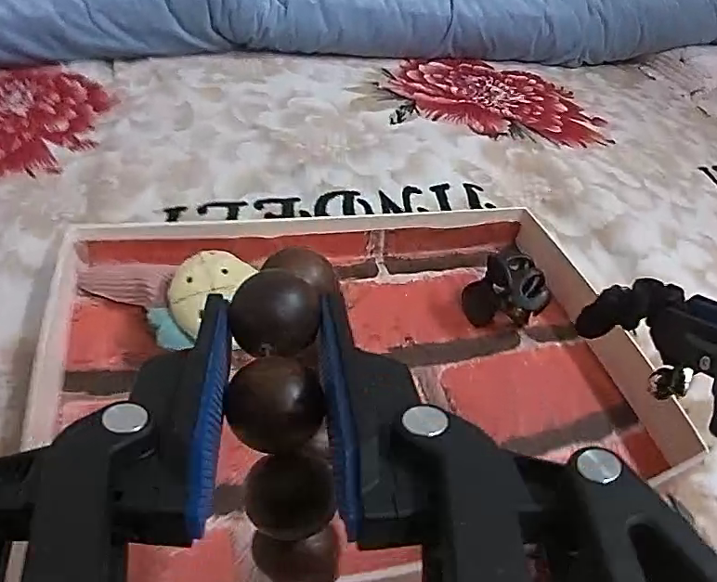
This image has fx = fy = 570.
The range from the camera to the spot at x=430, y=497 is 73 millimeters.
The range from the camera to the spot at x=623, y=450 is 302 millimeters.
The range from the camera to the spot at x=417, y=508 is 72 millimeters.
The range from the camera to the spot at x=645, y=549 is 62 millimeters.
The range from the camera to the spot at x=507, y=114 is 631 millimeters.
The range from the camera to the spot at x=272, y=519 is 115 millimeters.
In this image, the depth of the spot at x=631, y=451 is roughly 301 millimeters.
